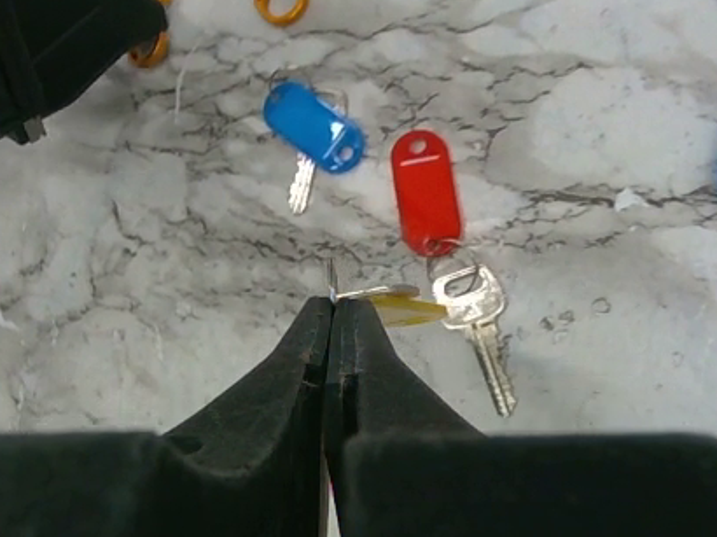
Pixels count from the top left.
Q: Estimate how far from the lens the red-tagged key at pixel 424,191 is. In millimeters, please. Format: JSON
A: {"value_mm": 254}
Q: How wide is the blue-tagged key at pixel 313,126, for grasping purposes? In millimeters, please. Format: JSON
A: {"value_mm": 22}
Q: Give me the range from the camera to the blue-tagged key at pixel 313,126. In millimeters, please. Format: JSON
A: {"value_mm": 273}
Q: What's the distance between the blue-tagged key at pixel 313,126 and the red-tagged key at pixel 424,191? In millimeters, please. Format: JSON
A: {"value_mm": 53}
